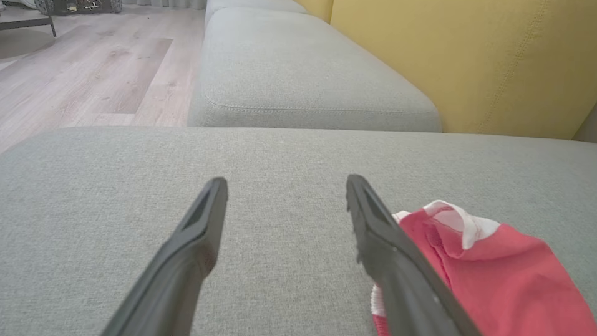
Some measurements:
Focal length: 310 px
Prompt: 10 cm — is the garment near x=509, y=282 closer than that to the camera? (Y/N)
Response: N.

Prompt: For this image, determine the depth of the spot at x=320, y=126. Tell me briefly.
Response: Maybe 61.9 cm.

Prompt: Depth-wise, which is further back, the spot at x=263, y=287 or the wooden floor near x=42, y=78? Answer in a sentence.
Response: The wooden floor near x=42, y=78 lies farther out.

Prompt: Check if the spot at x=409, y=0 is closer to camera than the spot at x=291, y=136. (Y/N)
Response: N.

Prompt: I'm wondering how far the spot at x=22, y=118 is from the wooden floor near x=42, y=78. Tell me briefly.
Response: Approximately 42.5 cm.

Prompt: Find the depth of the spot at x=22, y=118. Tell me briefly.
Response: Depth: 103.7 cm.

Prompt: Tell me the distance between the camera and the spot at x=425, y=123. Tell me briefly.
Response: Estimated at 68.6 cm.

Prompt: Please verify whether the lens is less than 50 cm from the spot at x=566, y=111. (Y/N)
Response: N.

